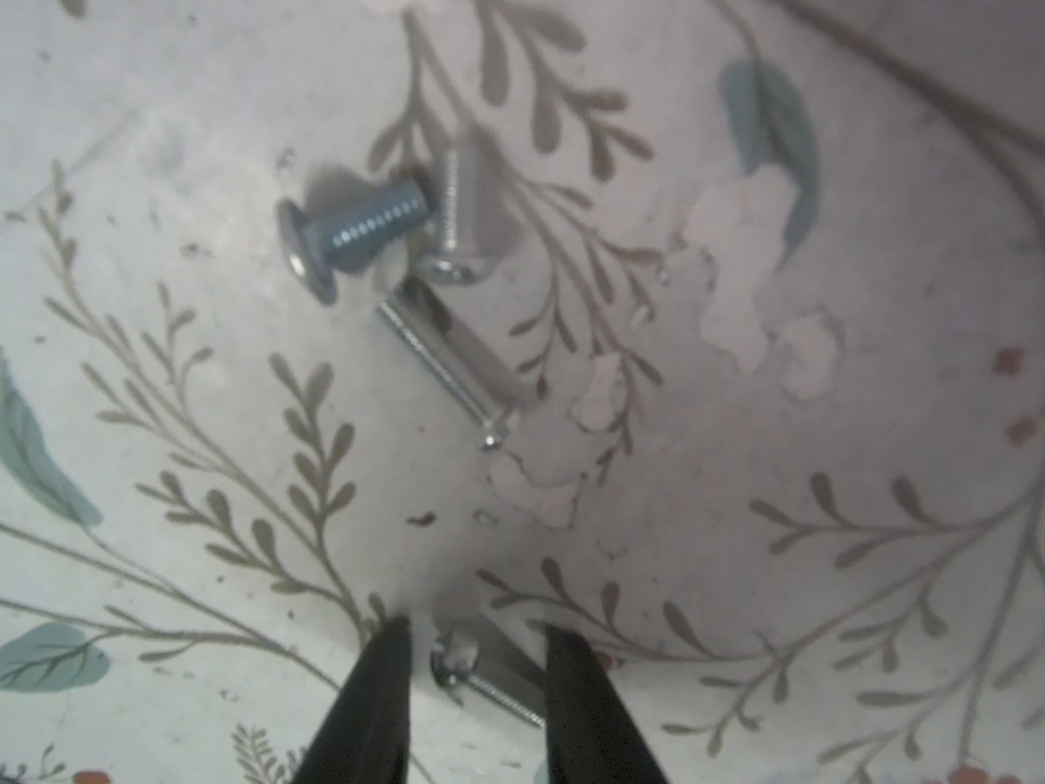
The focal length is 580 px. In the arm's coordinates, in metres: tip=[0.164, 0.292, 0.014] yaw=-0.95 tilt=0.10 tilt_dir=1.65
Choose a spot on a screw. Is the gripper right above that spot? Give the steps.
Screw: at (330, 240)
Spot straight below the gripper: (479, 651)
Offset right in the picture ≈ -0.017 m
Offset up in the picture ≈ 0.067 m
Picture right, in the arm's axes = (cos(yaw), sin(yaw)) = (cos(-0.95), sin(-0.95)) = (0.582, -0.813)
Picture up, in the arm's axes = (-sin(yaw), cos(yaw)) = (0.813, 0.582)
Move = offset right × picture right + offset up × picture up = -0.017 × (0.582, -0.813) + 0.067 × (0.813, 0.582) = (0.045, 0.053) m
Goal = tip + move = (0.164, 0.292) + (0.045, 0.053) = (0.209, 0.345) m
Distance to move = √(0.045² + 0.053²) = 0.070 m
Lined up (within 0.02 m)? 0.070 ≥ 0.02, so no
